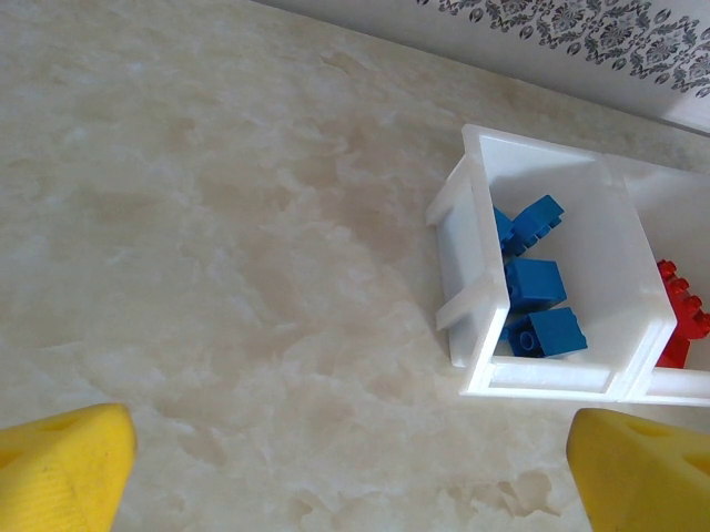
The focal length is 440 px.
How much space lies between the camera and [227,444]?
0.249 metres

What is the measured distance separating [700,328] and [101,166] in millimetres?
454

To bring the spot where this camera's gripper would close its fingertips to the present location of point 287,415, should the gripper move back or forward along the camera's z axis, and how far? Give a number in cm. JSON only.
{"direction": "forward", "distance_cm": 17.1}

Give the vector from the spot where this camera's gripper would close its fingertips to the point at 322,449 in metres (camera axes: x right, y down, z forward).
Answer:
(-0.016, 0.074, 0.167)

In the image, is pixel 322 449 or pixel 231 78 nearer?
pixel 322 449

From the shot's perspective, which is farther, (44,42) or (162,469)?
(44,42)

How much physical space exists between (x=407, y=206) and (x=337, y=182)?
6.2 cm

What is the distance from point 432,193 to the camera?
37.9 centimetres

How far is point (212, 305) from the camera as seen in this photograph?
28.3 centimetres

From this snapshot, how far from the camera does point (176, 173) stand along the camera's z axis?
321 millimetres

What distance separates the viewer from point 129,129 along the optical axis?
32.7cm

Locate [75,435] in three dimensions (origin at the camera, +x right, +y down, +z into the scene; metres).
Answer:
(-0.048, 0.029, 0.076)

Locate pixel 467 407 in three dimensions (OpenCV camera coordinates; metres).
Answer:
(0.082, 0.094, 0.298)

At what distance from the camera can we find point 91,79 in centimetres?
33.9

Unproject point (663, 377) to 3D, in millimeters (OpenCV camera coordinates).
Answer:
(216, 74, 294)

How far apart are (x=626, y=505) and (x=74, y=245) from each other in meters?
0.306

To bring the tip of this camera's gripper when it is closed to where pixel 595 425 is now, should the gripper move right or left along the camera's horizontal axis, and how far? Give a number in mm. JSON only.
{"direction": "right", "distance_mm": 48}

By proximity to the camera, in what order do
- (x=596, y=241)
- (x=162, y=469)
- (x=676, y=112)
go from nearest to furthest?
(x=162, y=469) < (x=596, y=241) < (x=676, y=112)

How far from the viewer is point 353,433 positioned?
27.0 cm

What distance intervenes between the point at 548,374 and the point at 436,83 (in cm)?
31.4

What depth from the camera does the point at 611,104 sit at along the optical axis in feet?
1.742

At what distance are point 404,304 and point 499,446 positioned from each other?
11.5 centimetres

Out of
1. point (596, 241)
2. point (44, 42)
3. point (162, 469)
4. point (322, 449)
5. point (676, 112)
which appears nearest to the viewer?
point (162, 469)

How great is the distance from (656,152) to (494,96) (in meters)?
0.210

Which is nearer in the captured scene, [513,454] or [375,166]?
[513,454]

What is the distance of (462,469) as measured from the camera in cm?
27.8

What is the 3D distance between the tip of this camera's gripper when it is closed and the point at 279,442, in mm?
181
